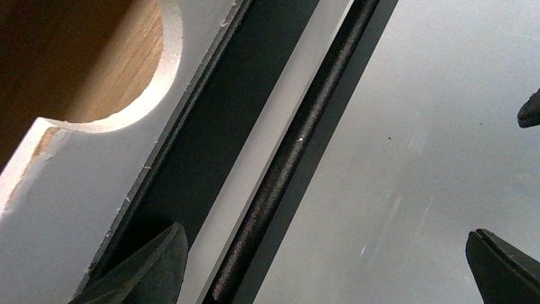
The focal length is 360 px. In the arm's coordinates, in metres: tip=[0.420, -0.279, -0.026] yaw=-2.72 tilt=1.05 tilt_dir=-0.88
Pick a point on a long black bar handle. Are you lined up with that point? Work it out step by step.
Long black bar handle: pixel (297, 138)
Going straight down, the gripper lands at: (398, 297)
Offset right in the image: about -0.001 m
Offset up in the image: about 0.024 m
Image right, in the arm's axes = (cos(yaw), sin(yaw)) = (cos(-2.72), sin(-2.72)) = (-0.912, -0.409)
Image up, in the arm's axes = (-sin(yaw), cos(yaw)) = (0.409, -0.912)
Move = offset right * image right + offset up * image up = -0.001 * (-0.912, -0.409) + 0.024 * (0.409, -0.912) = (0.011, -0.021) m
Target = tip + move = (0.420, -0.279) + (0.011, -0.021) = (0.431, -0.300) m
Distance to move = sqrt(0.011^2 + (-0.021)^2) = 0.024 m
Lined up (within 0.02 m)? 0.024 >= 0.02, so no
